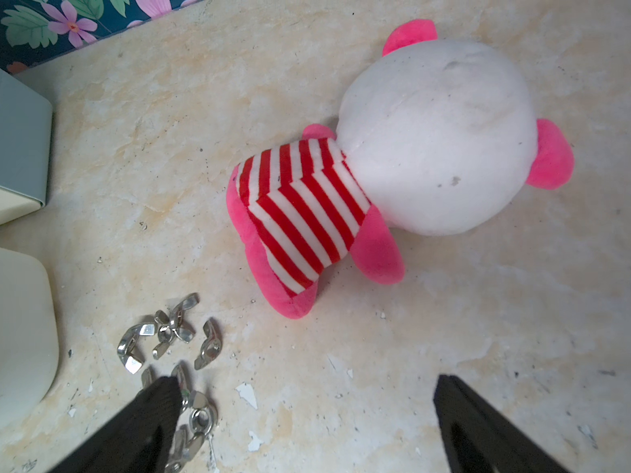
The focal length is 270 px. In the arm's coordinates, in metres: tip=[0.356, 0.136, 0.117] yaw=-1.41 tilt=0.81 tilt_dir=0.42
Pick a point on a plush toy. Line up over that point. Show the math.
Plush toy: pixel (442, 144)
Spot straight below the gripper: (334, 362)
Gap right in the picture ≈ 0.066 m
Gap up in the picture ≈ 0.102 m
Picture right, in the arm's axes = (cos(yaw), sin(yaw)) = (cos(-1.41), sin(-1.41)) = (0.160, -0.987)
Picture up, in the arm's axes = (-sin(yaw), cos(yaw)) = (0.987, 0.160)
Move = gap right × picture right + gap up × picture up = 0.066 × (0.160, -0.987) + 0.102 × (0.987, 0.160) = (0.111, -0.049) m
Target = tip + move = (0.356, 0.136) + (0.111, -0.049) = (0.467, 0.087) m
Length of the move = √(0.111² + (-0.049)²) = 0.121 m
Lined up before the move (within 0.02 m)? 0.121 ≥ 0.02, so no
